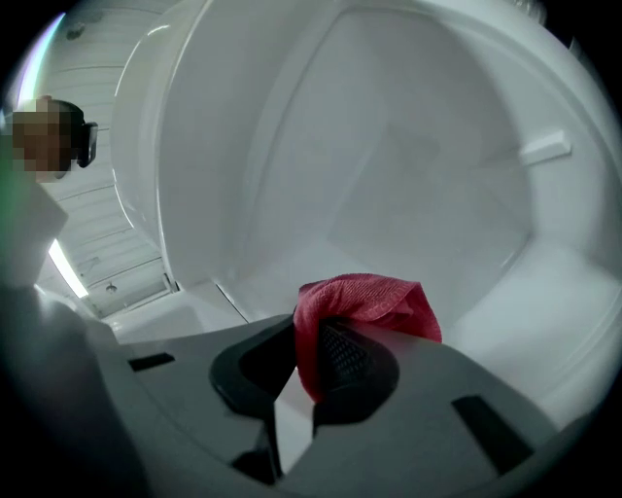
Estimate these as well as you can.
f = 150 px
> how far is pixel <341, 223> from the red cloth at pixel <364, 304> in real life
5.8 inches
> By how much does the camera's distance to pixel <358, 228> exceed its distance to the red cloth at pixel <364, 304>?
4.7 inches
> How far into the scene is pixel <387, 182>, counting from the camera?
7.0 inches
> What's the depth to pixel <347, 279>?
3.9 inches
